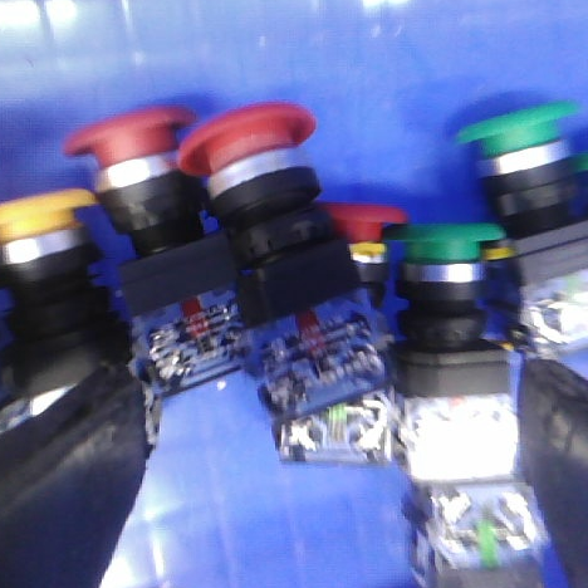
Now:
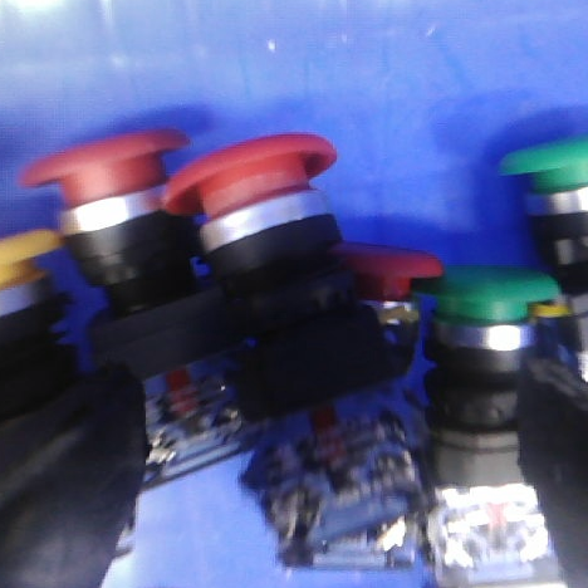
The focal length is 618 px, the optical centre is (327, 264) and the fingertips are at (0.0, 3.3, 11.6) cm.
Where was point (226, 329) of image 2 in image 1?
[229, 267]
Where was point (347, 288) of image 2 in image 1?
[324, 223]
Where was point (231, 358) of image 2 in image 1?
[233, 290]
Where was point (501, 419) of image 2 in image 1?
[460, 339]
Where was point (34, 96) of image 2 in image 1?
[69, 85]
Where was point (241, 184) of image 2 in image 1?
[239, 142]
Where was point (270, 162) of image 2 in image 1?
[261, 124]
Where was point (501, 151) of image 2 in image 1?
[457, 127]
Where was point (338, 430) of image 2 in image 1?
[318, 328]
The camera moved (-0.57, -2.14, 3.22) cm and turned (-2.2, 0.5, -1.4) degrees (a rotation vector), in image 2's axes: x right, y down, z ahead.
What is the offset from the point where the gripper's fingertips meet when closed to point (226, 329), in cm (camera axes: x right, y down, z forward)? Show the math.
Match in image 1: (229, 267)
Lens distortion: small
With the camera's turn undone = (229, 267) rotated by (2.2, -0.5, 1.4) degrees = (224, 241)
Disparity in y = 241 - 329 = -88 px
Pixels from centre = 241 - 264 = -23 px
Depth = (focal length · move down - pixels from centre · move ahead) / disparity = (618 · (-2.14) - (-23) · 3.22) / (-88) = (-1322.52 - (-74.06)) / (-88) = -1248.46 / (-88) = 14.2 cm
Right of the camera = (x - centre x) · depth / focal length = (226 - 327) · 14.2 / 618 = -2.3 cm
Down from the camera = (y - centre y) · depth / focal length = (329 - 264) · 14.2 / 618 = 1.5 cm
From the fingertips = (right, down, depth) - fingertips = (-2.3, 1.5, 14.2) - (0.0, 3.3, 11.6) = (-2.3, -1.8, 2.6) cm
Would closing now pinch that exact spot? no
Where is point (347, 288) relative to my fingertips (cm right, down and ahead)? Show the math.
Match in image 1: (324, 223)
Lens distortion: small
With the camera's turn undone = (324, 223) rotated by (2.2, -0.5, 1.4) degrees = (320, 199)
Disparity in y = 199 - 288 = -89 px
Pixels from centre = 199 - 264 = -65 px
Depth = (focal length · move down - pixels from centre · move ahead) / disparity = (618 · (-2.14) - (-65) · 3.22) / (-89) = (-1322.52 - (-209.3)) / (-89) = -1113.22 / (-89) = 12.5 cm
Right of the camera = (x - centre x) · depth / focal length = (347 - 327) · 12.5 / 618 = 0.4 cm
Down from the camera = (y - centre y) · depth / focal length = (288 - 264) · 12.5 / 618 = 0.5 cm
From the fingertips = (right, down, depth) - fingertips = (0.4, 0.5, 12.5) - (0.0, 3.3, 11.6) = (0.4, -2.8, 0.9) cm
Would closing now pinch that exact spot? no
